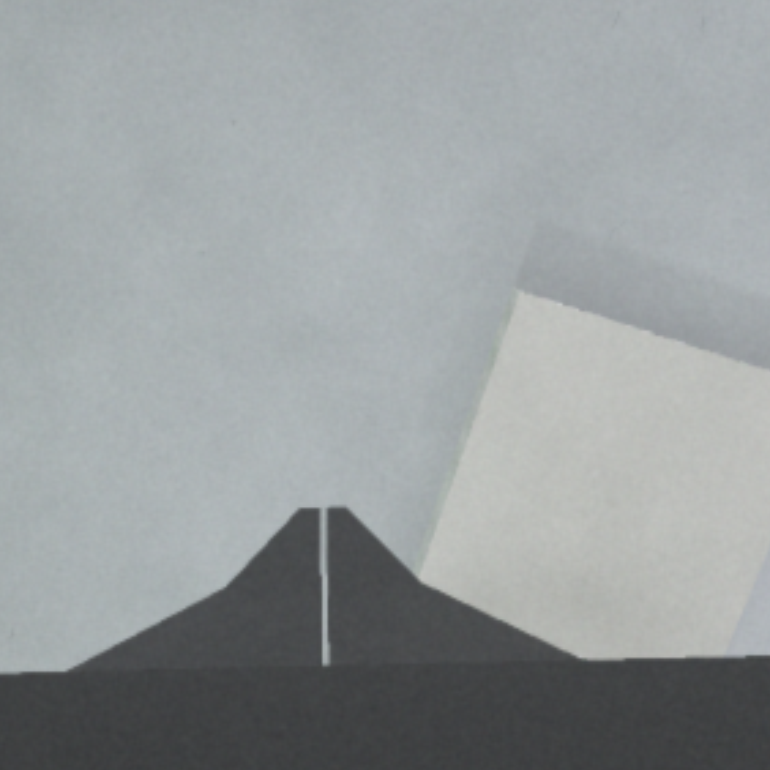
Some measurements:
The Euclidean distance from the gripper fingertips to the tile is 0.122 m.
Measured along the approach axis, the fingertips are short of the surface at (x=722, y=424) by 0.096 m.
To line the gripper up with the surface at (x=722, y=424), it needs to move 0.100 m right.
